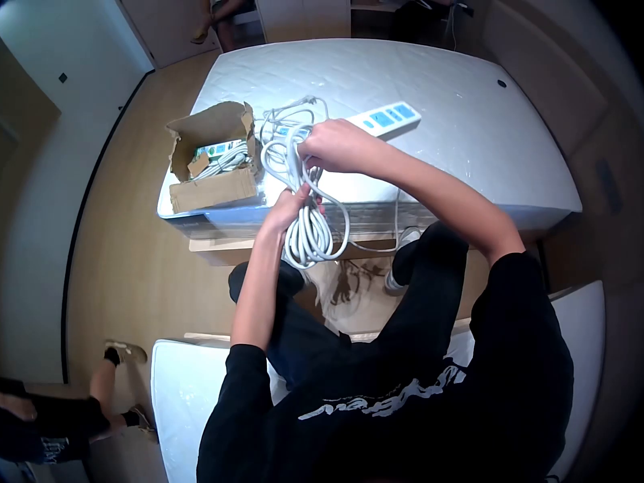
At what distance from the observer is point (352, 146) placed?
285 millimetres

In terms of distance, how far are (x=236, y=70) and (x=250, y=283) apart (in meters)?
1.094

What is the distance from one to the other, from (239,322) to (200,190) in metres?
0.418

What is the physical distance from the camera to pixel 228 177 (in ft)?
2.043

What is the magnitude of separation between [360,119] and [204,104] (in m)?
0.914

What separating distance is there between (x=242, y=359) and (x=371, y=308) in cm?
76.3

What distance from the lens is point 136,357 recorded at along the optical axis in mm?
878

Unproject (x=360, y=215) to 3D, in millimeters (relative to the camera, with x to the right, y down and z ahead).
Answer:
(119, -80, 759)

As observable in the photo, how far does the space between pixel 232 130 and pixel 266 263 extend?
0.696m

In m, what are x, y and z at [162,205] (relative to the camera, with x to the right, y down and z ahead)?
(-0.573, -0.130, 0.757)

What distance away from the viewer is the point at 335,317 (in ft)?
3.409

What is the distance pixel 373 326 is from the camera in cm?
98.0

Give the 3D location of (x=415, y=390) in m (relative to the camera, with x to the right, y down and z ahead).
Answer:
(0.119, 0.182, 0.249)

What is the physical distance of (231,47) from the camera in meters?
1.479

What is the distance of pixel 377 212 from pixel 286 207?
490mm

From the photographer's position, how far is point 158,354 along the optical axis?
0.585 m

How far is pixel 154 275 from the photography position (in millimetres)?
1059

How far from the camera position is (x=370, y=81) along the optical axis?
892 mm
